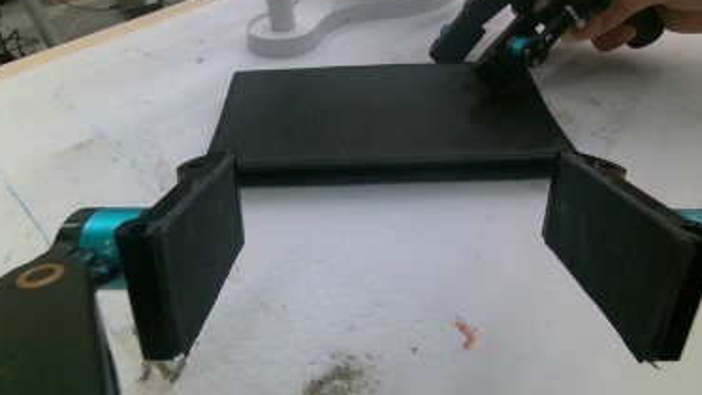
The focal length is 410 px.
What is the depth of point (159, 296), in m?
0.070
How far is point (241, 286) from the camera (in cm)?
17.4
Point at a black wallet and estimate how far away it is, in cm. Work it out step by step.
Pixel: (392, 123)
Opposite edges: (216, 128), (551, 118)
Size in pixels = sqrt((551 - 216)^2 + (128 - 118)^2) = 335 px
Actual size: about 18.6 cm
Depth = focal length * actual size / size in pixels = 410 * 18.6 / 335 = 22.8 cm
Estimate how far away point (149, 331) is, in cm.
7.2
